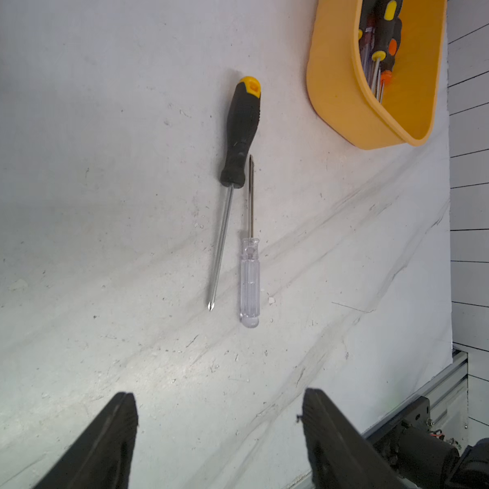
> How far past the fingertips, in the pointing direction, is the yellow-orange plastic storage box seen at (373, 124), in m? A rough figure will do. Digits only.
0.23
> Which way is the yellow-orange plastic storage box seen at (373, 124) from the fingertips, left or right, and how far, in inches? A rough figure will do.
right by 6
